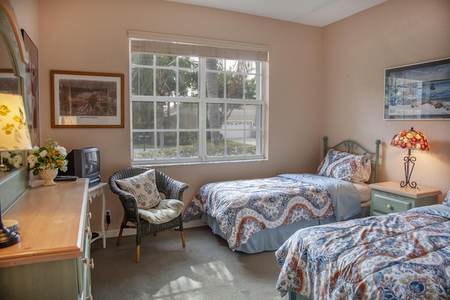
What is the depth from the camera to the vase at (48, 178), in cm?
237.9
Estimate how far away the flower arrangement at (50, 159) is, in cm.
238.3
